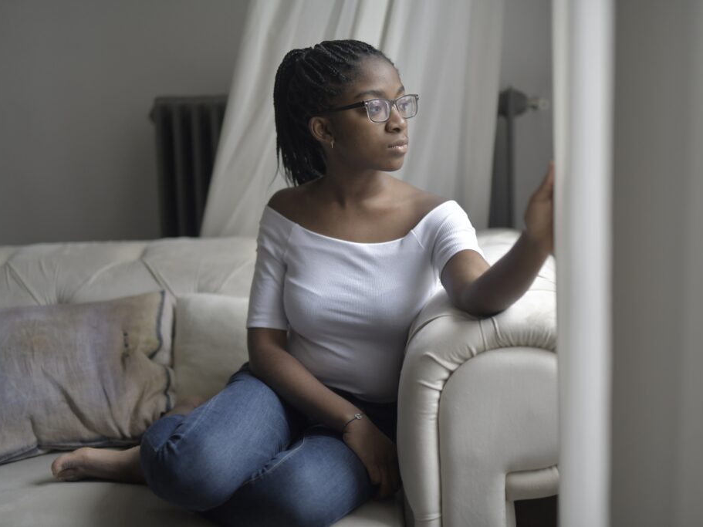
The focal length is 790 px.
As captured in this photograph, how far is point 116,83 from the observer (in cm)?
223

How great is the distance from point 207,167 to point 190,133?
0.10 m

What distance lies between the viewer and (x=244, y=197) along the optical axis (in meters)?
1.58

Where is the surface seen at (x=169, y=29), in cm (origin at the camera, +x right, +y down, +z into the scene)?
(-50, -64, 217)

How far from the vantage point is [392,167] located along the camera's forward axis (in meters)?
0.97

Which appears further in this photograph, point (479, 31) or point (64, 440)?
point (479, 31)

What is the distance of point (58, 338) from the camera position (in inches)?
49.8

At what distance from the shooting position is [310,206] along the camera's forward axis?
1.09 meters

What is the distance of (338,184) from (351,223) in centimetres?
6

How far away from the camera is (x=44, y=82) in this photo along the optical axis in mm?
2234

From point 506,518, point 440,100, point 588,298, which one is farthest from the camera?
point 440,100

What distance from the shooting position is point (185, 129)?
2114 millimetres

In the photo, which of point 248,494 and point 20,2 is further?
point 20,2

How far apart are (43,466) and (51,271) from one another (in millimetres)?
431

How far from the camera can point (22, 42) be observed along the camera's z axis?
2223 mm

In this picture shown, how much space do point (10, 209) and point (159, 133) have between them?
544 millimetres

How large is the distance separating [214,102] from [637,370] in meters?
1.69

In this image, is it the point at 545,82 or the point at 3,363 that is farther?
the point at 545,82

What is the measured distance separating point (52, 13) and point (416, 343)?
1.80m

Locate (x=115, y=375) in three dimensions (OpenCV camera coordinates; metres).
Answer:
(-0.37, 0.18, 1.26)

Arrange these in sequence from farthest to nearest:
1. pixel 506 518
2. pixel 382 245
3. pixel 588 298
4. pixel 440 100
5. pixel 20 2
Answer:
pixel 20 2
pixel 440 100
pixel 382 245
pixel 506 518
pixel 588 298

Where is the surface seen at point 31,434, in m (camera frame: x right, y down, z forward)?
(-0.48, 0.26, 1.20)

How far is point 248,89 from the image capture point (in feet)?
5.02
